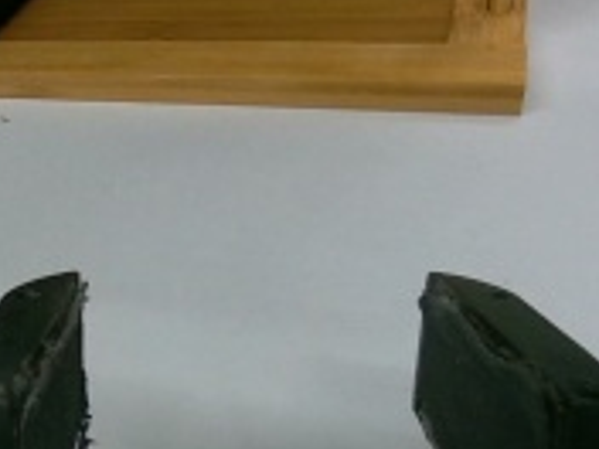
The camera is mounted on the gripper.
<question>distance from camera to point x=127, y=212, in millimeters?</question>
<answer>189 mm</answer>
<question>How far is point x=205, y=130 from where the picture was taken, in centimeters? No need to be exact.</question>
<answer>21 cm</answer>
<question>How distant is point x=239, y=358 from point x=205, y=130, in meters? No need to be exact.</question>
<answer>0.08 m</answer>
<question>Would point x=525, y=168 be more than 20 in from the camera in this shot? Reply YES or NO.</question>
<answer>NO</answer>
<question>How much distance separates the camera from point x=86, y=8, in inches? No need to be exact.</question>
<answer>11 in</answer>
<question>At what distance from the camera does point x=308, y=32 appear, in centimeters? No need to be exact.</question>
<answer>24 cm</answer>
